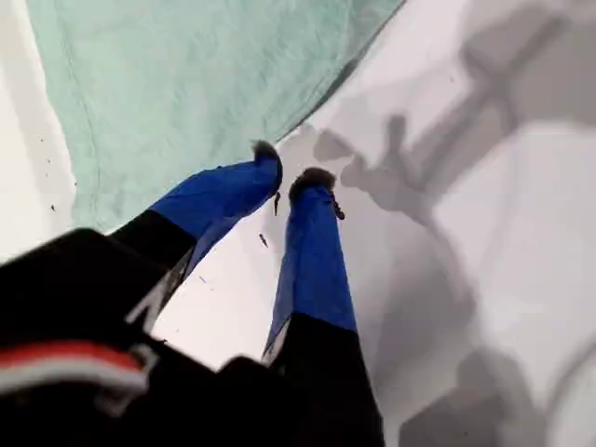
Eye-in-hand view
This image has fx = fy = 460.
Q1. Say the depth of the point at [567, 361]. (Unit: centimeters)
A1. 14.9 centimetres

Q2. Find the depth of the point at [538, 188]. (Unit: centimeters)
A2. 13.8 centimetres

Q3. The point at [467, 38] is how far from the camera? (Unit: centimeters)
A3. 13.6 centimetres

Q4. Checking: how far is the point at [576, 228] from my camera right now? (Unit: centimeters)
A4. 13.6 centimetres

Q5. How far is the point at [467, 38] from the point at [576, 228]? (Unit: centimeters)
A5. 6.5 centimetres

